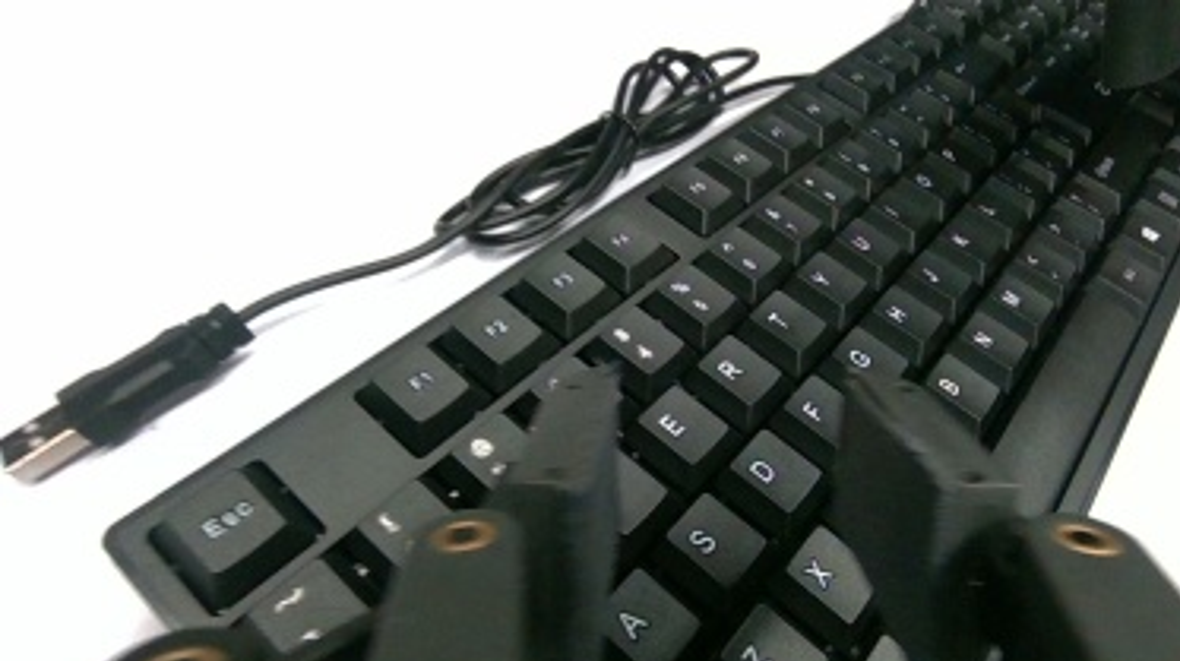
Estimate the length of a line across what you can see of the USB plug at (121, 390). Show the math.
True span ≈ 1.3 cm
Endpoints: (108, 367), (141, 425)
Span in the image = √((141 - 108)² + (425 - 367)²) = 67 px
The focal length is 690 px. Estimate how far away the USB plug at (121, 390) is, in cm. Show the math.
Depth = focal length · true span / span in the image = 690 · 1.3 / 67 = 13.4 cm
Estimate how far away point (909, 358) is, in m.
0.152
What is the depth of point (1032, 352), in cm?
16.3
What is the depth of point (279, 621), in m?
0.100
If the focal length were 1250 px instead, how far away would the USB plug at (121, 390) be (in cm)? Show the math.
Depth = focal length · true span / span in the image = 1250 · 1.3 / 67 = 24.3 cm
